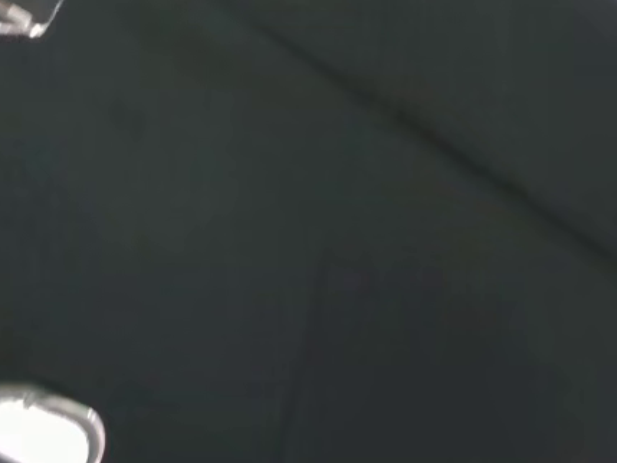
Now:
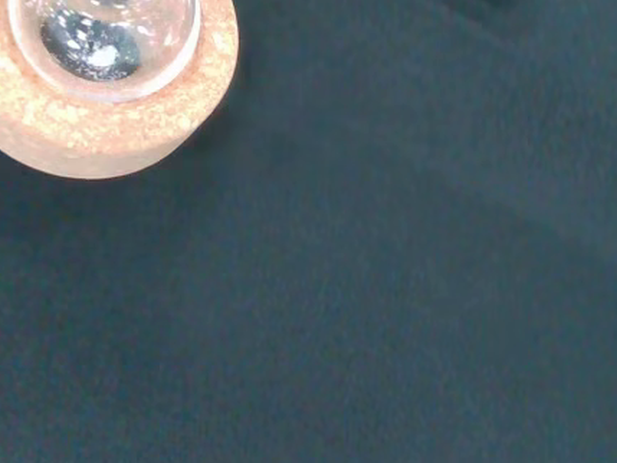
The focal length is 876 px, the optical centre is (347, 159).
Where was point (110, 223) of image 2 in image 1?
out of view
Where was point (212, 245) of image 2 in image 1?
out of view
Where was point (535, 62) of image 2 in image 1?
out of view
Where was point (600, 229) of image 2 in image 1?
out of view
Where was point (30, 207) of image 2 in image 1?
out of view
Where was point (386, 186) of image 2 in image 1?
out of view
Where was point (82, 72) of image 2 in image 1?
out of view
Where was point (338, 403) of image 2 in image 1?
out of view
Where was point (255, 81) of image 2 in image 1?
out of view
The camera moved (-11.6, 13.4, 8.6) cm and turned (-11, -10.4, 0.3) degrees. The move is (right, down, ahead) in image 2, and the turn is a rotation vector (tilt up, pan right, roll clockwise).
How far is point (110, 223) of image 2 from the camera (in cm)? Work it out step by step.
Match in image 1: out of view, so can't triangulate
Estimated depth ≈ 26.0 cm
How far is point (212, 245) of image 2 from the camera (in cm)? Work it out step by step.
Match in image 1: out of view, so can't triangulate
Estimated depth ≈ 27.2 cm
